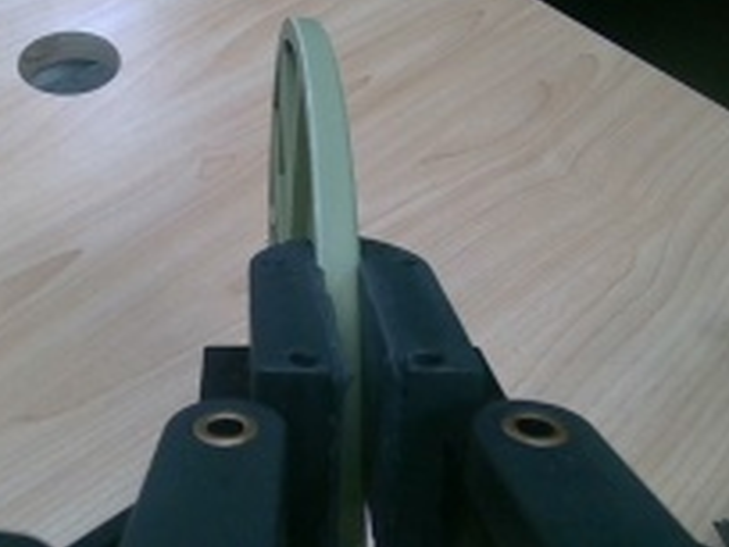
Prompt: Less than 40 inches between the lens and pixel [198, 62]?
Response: Yes

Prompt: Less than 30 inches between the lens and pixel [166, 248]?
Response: Yes

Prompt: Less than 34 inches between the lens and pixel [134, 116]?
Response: Yes

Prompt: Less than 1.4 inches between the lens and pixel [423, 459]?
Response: No

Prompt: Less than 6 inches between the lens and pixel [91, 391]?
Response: No

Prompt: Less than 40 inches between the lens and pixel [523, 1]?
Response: Yes

